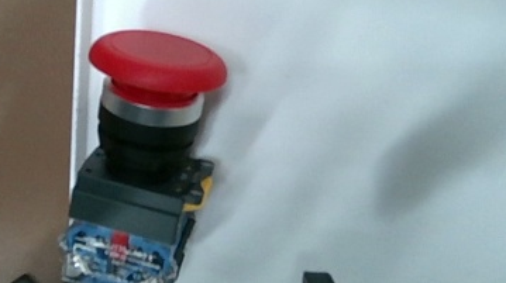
**Question:** How long is the red cap from one end to the other? Tell me briefly.
**Answer:** Somewhere around 1.9 in.

